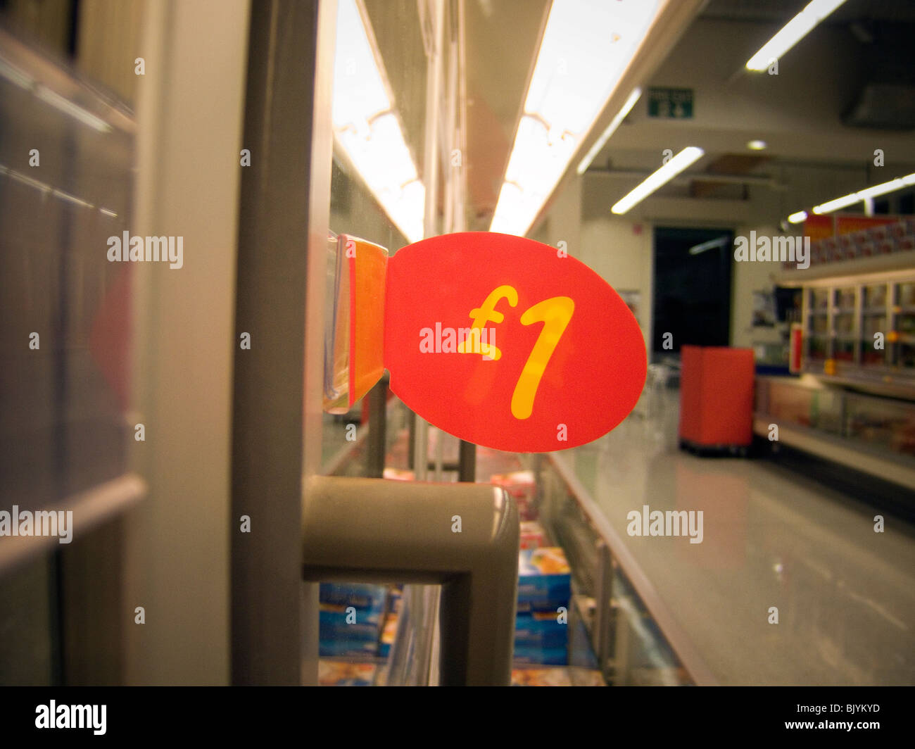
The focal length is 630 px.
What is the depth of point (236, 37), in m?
0.930
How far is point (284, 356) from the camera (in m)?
0.954
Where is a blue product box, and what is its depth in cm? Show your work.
Location: (352, 594)
Edges: (319, 593), (384, 596)
Apparent size = √((384 − 319)² + (596 − 593)²) = 65 px
Actual size ≈ 14.3 cm
Depth = focal length × actual size / apparent size = 630 × 14.3 / 65 = 138.6 cm
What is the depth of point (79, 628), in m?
0.833
